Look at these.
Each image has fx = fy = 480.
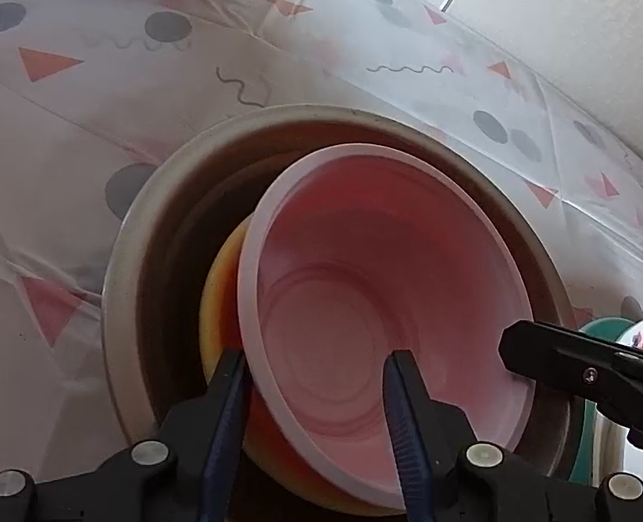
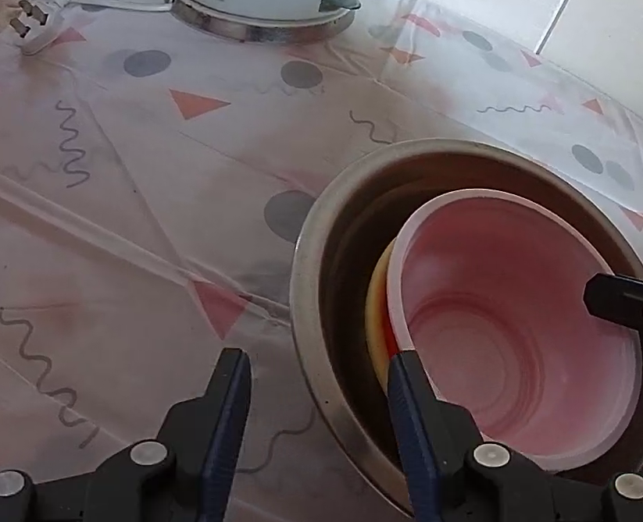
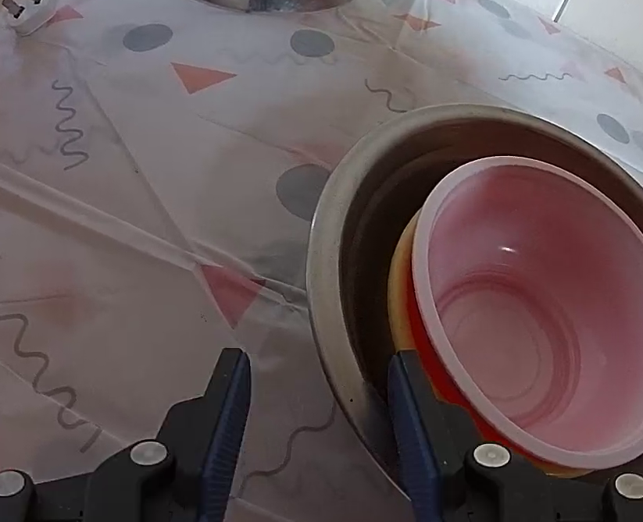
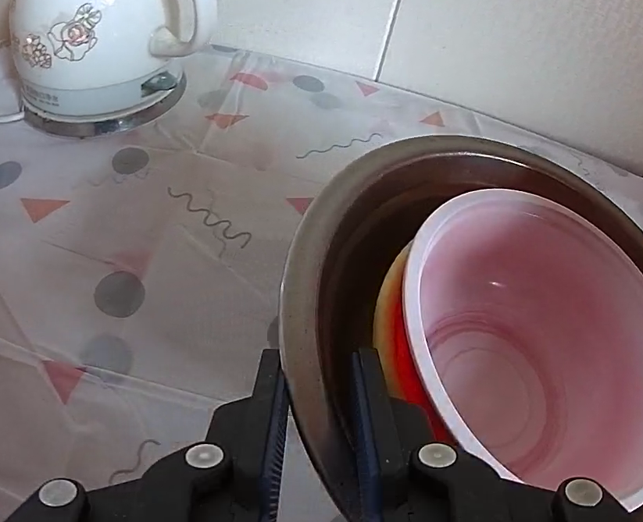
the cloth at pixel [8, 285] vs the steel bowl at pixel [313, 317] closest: the steel bowl
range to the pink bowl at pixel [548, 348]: 0.176 meters
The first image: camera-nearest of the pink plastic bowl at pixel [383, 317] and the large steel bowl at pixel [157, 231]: the large steel bowl
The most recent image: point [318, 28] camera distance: 0.439 meters
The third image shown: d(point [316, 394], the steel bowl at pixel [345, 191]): 0.073 meters
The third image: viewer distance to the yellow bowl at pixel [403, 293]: 0.135 meters
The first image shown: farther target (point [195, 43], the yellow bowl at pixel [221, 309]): point [195, 43]
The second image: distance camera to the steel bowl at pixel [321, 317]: 0.152 meters
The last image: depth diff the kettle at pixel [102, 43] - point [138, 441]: 0.079 meters
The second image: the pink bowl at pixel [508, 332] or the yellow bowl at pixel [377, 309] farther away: the pink bowl
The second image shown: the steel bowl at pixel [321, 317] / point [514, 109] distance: 0.273 meters
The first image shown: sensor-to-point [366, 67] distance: 0.294 meters
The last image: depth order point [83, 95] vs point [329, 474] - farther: point [83, 95]
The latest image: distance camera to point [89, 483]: 0.192 meters
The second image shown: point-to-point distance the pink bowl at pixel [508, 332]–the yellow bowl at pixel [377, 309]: 0.092 meters
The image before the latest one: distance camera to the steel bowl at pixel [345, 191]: 0.152 meters
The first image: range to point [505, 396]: 0.160 meters
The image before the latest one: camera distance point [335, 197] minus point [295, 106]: -0.092 meters
